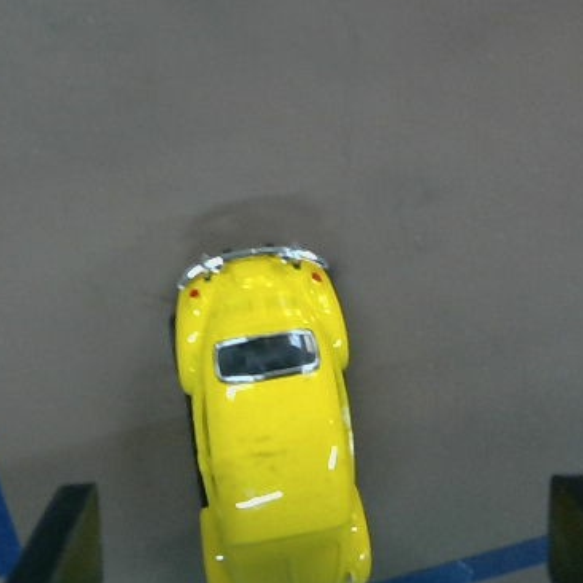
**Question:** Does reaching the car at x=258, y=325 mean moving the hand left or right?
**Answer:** Left!

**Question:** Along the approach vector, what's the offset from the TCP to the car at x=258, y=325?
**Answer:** About 2.7 centimetres.

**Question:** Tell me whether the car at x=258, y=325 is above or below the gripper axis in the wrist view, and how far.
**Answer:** A correction of 3.3 centimetres up.

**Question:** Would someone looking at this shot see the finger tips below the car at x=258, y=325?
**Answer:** Yes.

